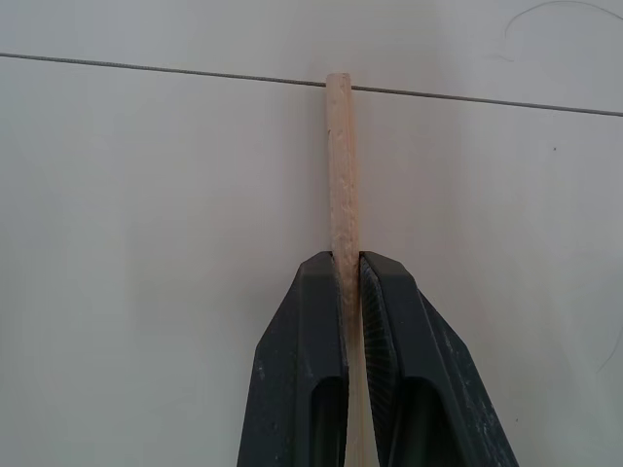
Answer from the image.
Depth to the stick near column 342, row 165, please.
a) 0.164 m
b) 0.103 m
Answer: b
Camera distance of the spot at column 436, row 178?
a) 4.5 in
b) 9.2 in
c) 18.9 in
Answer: a
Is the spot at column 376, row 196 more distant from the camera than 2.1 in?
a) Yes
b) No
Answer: a
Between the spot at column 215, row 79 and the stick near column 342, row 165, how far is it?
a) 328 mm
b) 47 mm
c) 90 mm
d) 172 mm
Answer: b
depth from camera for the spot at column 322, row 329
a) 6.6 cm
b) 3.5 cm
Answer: a
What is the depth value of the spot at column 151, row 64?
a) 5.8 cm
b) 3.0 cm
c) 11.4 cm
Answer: c
